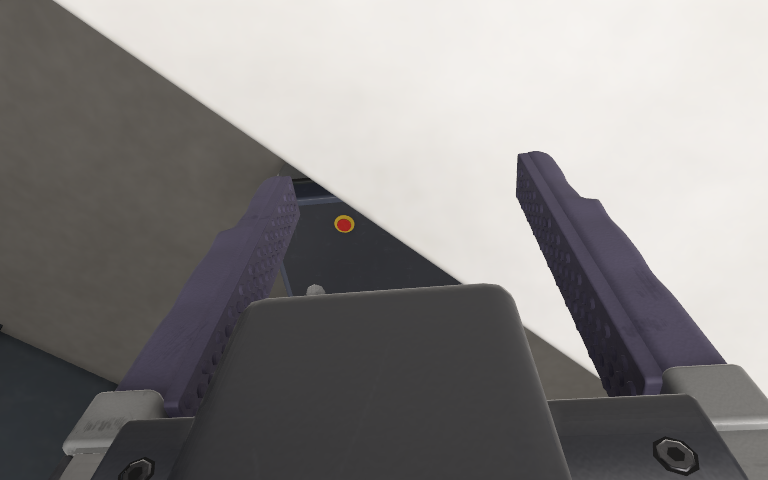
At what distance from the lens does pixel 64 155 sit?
4.251 ft

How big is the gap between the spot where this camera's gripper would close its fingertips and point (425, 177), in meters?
0.20

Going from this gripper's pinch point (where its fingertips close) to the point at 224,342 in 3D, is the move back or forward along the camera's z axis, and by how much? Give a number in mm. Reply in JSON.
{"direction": "back", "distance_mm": 64}

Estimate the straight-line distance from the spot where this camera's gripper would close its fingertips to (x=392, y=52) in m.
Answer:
0.18

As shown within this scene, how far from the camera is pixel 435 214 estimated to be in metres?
0.39

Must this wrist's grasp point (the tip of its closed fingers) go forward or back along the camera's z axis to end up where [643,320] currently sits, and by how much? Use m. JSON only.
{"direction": "back", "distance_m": 0.083}

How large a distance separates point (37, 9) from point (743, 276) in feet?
4.81

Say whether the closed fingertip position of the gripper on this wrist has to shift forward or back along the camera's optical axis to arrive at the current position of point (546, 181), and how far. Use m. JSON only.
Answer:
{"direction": "back", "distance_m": 0.030}

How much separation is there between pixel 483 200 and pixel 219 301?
299mm

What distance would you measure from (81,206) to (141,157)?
0.935ft

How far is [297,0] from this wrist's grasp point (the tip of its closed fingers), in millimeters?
203

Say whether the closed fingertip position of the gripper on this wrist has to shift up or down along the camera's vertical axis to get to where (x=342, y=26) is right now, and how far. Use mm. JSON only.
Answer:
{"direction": "up", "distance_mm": 125}

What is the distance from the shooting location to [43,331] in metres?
1.68

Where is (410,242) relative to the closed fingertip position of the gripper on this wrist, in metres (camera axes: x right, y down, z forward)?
(0.016, 0.022, 0.234)

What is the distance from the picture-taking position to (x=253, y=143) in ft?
4.12

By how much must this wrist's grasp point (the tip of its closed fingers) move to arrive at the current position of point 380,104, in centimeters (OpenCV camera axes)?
(-1.0, -8.0, 16.9)

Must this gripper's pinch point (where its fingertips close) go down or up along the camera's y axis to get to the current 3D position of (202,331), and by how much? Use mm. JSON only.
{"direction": "down", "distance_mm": 40}

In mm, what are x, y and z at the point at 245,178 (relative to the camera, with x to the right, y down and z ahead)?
(-401, -178, 1314)

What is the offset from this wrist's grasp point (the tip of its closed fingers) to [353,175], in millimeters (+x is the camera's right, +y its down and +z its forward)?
(-32, -32, 201)

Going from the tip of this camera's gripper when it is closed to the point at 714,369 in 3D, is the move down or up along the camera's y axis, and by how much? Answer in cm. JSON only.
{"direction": "down", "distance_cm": 4.1}
